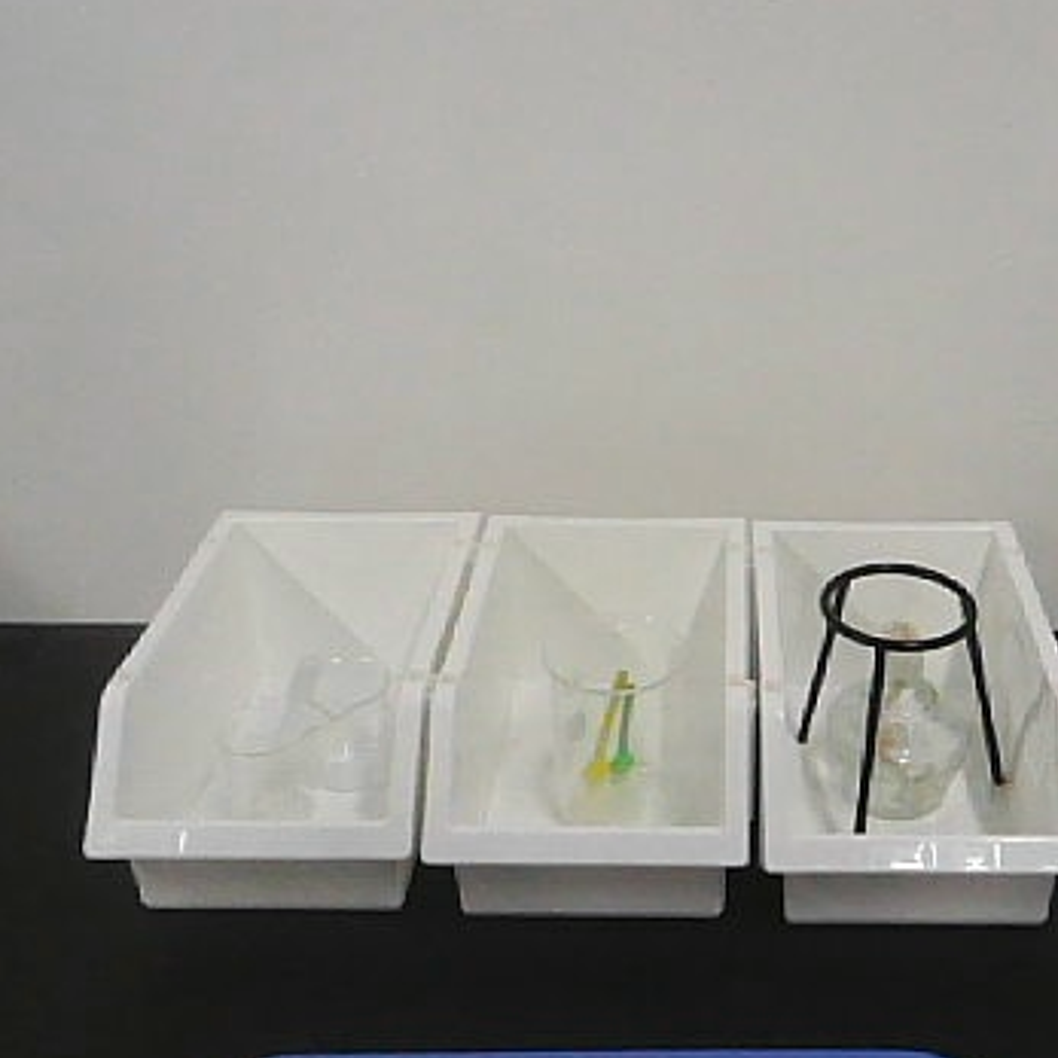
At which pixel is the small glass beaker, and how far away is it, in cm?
(282, 727), 87.7 cm
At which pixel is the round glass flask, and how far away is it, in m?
(922, 696), 0.814 m
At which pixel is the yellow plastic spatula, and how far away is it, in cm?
(602, 763), 82.2 cm
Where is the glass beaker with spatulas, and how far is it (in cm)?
(611, 736), 81.6 cm
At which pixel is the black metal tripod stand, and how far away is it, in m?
(922, 568), 0.883 m
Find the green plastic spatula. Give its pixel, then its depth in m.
(623, 760), 0.824 m
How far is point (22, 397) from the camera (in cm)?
94.2
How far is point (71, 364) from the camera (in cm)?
93.3
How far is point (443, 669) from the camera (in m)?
0.751
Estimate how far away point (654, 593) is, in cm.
90.1
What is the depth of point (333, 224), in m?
0.880
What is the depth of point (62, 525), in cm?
97.5
